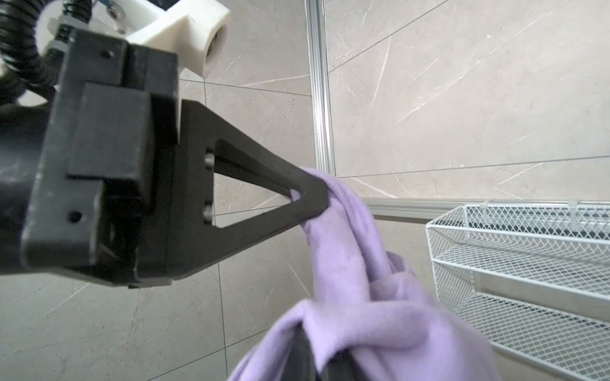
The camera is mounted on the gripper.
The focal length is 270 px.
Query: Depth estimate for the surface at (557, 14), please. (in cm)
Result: 31.3 cm
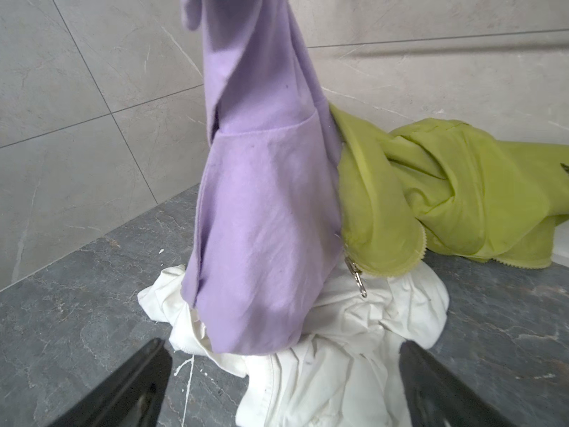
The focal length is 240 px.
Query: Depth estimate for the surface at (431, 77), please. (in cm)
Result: 33.2 cm
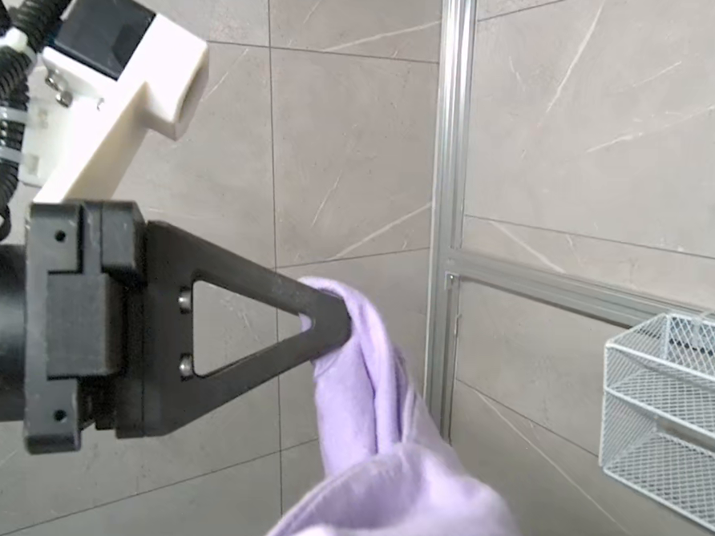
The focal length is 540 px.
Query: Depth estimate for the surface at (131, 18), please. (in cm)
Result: 19.2 cm
